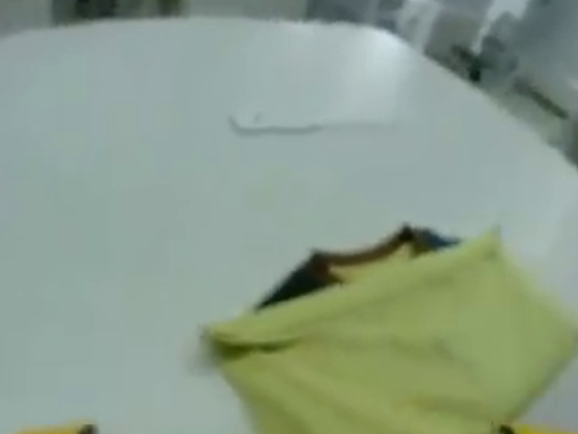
**Question:** At what distance from the camera does the spot at (398, 16) appear in metres?
**Answer:** 2.295 m

**Question:** Camera distance of the spot at (150, 75) in metres?
**Answer:** 0.638 m

**Question:** The spot at (381, 327) is how far from the camera in metres?
**Answer:** 0.332 m

**Question:** How long would a straight line from the spot at (530, 148) to the spot at (204, 160) be in metres?
**Answer:** 0.692 m

**Question:** I need the actual distance from the spot at (150, 75) to the spot at (277, 160), not the on-screen one. (Unit: metres)
**Answer:** 0.307 m

**Question:** From where the camera stands, is the spot at (400, 385) or the spot at (204, 160) closer?
**Answer:** The spot at (400, 385)

**Question:** Estimate depth: the spot at (530, 148). (Unit: metres)
**Answer:** 0.770 m

**Question:** Estimate depth: the spot at (277, 160). (Unit: metres)
**Answer:** 0.507 m

